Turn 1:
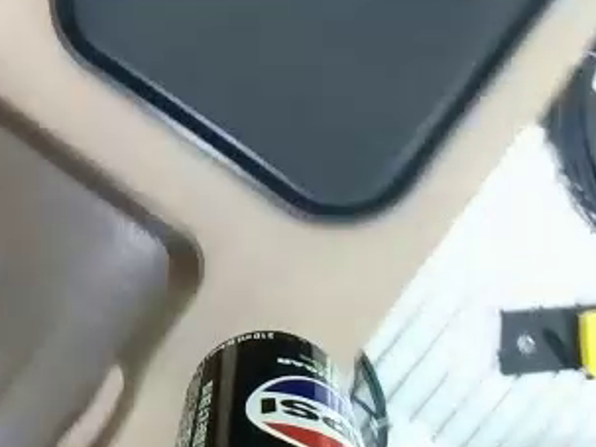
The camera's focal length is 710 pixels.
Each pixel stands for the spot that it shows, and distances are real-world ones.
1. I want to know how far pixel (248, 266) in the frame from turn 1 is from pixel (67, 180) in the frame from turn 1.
0.127 m
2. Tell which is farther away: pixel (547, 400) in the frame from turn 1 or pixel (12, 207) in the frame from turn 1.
Pixel (547, 400) in the frame from turn 1
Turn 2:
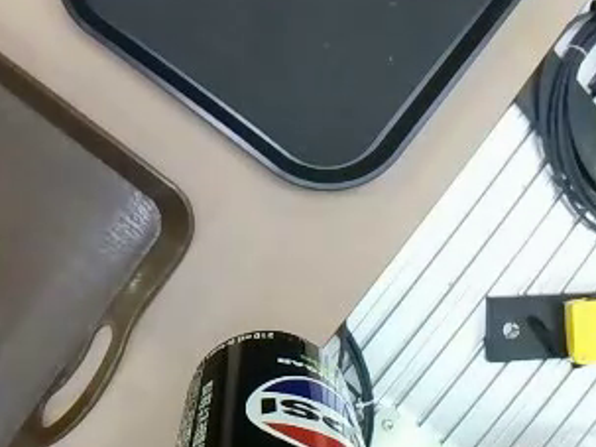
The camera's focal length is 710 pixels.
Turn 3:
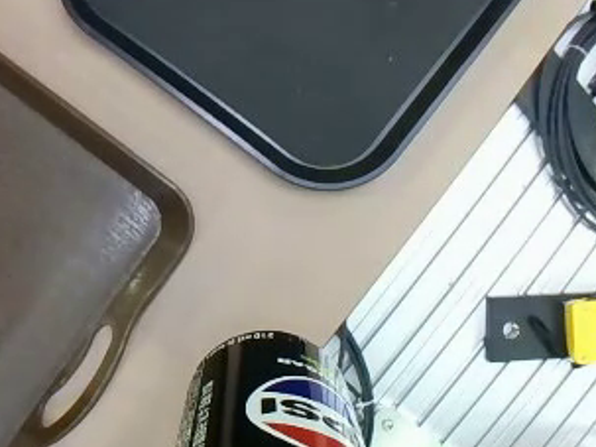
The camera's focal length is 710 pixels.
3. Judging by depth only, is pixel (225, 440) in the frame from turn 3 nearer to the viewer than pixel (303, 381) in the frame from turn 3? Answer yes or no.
Yes
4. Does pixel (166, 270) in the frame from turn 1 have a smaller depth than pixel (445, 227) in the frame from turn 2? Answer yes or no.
Yes
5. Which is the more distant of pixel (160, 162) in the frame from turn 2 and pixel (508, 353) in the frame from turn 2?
Pixel (508, 353) in the frame from turn 2
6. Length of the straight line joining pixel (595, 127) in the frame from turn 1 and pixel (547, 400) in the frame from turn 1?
0.258 m
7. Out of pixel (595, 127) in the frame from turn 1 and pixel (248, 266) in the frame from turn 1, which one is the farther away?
Pixel (595, 127) in the frame from turn 1
